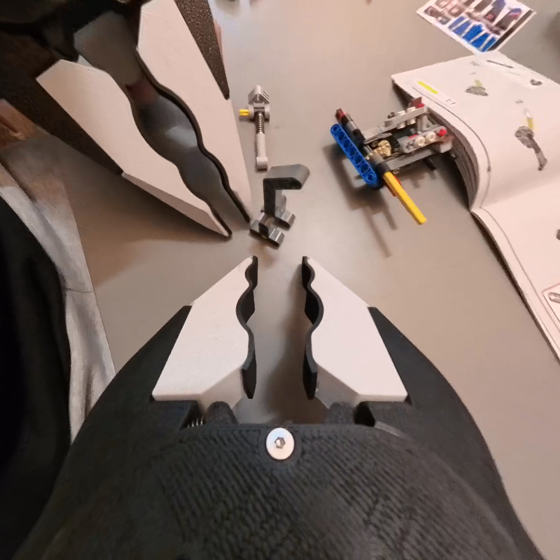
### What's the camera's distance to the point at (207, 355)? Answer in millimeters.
73 millimeters

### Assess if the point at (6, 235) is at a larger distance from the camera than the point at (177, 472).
Yes

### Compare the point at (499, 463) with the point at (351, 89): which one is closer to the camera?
The point at (499, 463)

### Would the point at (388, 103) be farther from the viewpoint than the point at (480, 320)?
Yes

